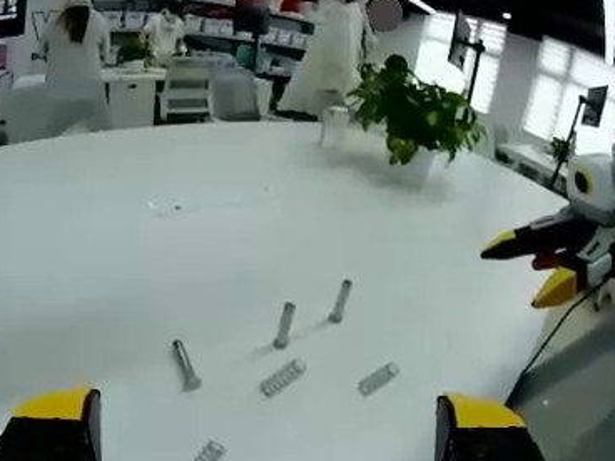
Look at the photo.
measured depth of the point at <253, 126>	1.3 m
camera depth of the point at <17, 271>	0.4 m
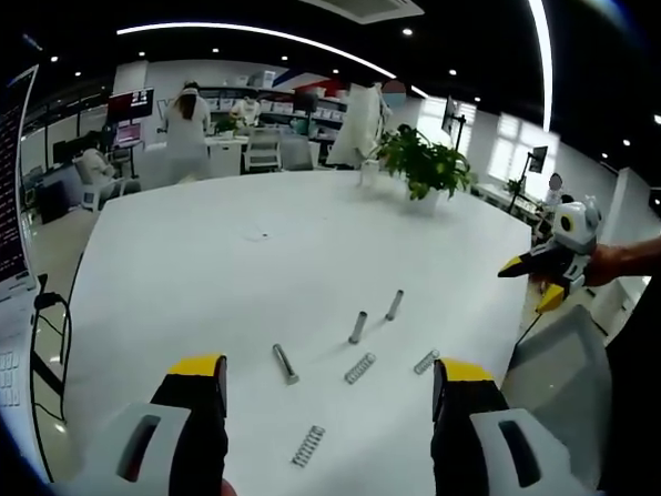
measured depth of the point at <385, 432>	0.2 m
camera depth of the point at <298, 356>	0.3 m
